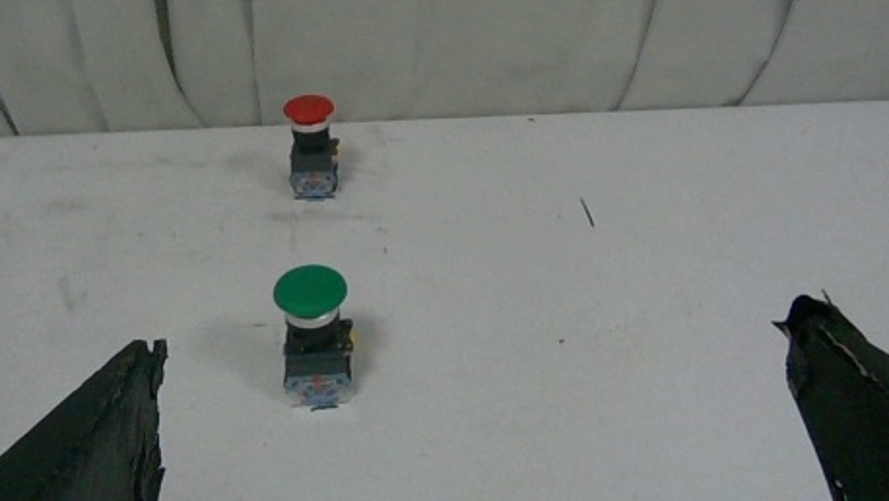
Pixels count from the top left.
To be in line with the green-capped button, the fingertips should slide 0.047 metres to the left.
The axial distance from the jaws to the green-capped button is 0.244 metres.
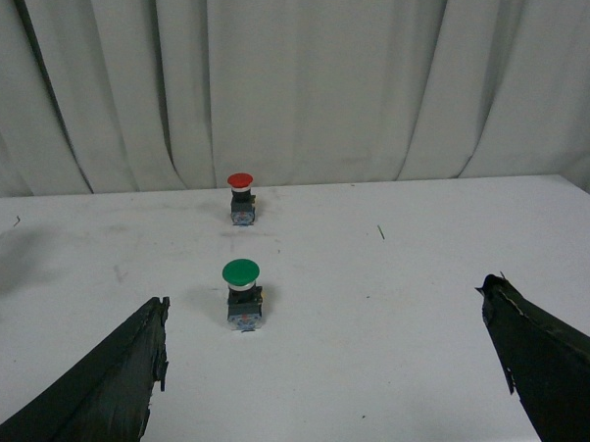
To be in line with the green-capped button, the fingertips should slide 0.047 metres to the left.
The axial distance from the jaws to the green-capped button is 0.243 metres.
